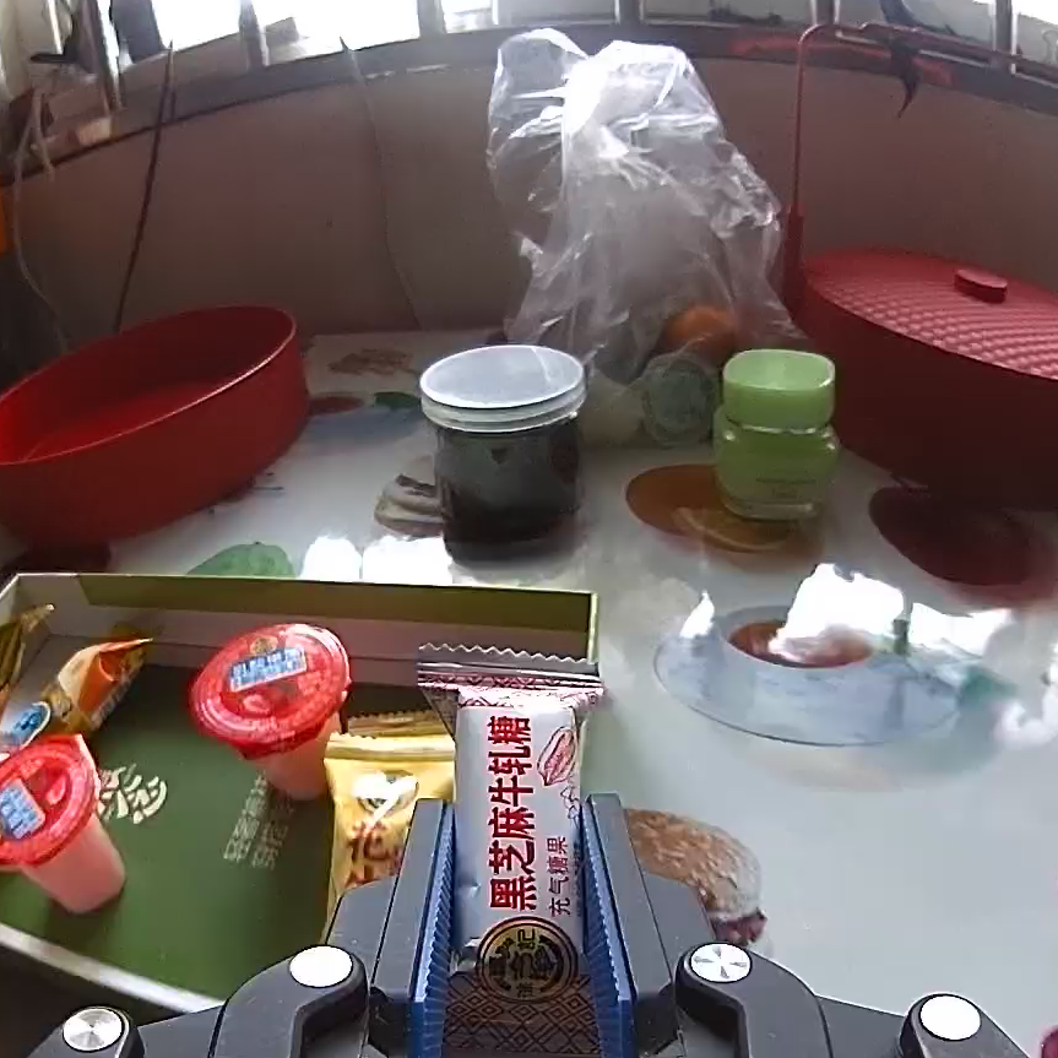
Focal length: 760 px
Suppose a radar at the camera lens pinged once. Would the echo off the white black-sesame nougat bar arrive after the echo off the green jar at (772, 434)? No
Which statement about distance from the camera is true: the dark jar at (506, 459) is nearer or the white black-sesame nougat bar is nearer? The white black-sesame nougat bar is nearer
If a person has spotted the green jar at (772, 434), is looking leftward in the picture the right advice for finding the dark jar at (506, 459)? Yes
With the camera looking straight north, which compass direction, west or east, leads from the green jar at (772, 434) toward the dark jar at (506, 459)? West
